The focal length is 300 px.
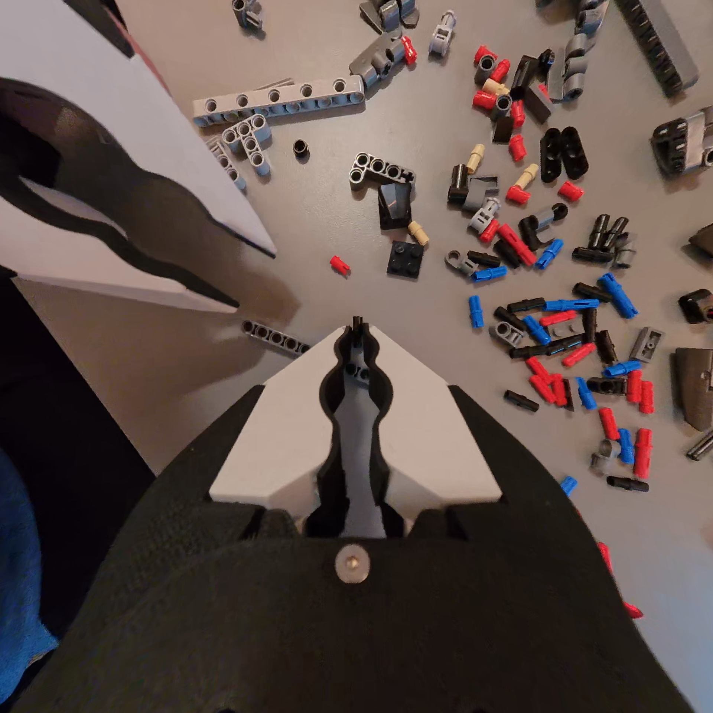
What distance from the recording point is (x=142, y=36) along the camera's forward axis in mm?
157

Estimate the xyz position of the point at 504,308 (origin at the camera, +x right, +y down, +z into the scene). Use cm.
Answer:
(7.4, -2.4, 15.0)

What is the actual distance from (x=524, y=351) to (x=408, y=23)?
0.559 feet

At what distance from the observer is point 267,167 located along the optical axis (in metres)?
0.152

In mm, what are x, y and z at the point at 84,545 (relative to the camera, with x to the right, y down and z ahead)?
(-251, 175, 276)

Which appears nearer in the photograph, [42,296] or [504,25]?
[504,25]

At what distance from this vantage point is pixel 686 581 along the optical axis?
0.486 feet

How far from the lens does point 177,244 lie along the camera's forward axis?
16.1cm

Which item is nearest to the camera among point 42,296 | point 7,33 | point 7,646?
point 7,33

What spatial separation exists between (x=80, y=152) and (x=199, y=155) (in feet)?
0.423

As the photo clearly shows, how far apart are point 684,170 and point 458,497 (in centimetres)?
18.2

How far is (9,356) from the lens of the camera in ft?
0.878

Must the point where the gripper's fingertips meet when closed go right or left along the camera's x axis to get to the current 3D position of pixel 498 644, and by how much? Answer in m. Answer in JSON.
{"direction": "right", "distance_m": 0.019}

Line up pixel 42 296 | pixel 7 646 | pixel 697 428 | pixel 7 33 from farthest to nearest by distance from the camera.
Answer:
pixel 7 646 > pixel 42 296 > pixel 697 428 > pixel 7 33

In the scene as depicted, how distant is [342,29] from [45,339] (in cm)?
36.6

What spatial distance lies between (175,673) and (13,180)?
5.21 inches

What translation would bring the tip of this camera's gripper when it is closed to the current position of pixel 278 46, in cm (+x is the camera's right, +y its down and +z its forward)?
(-4.0, -14.4, 0.0)

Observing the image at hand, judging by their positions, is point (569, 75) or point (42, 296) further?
point (42, 296)

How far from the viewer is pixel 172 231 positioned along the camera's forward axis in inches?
6.33

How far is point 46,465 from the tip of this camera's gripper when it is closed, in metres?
0.315

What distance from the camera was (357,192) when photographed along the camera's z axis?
0.153 metres

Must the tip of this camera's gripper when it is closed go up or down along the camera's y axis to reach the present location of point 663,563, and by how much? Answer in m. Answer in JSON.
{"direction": "down", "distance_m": 0.118}

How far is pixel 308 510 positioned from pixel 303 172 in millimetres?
157

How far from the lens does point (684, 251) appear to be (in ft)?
0.469

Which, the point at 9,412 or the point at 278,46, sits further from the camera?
the point at 9,412

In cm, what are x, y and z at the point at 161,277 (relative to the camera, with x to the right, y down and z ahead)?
(-6.9, -2.8, 10.6)

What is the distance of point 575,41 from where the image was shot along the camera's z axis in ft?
0.448
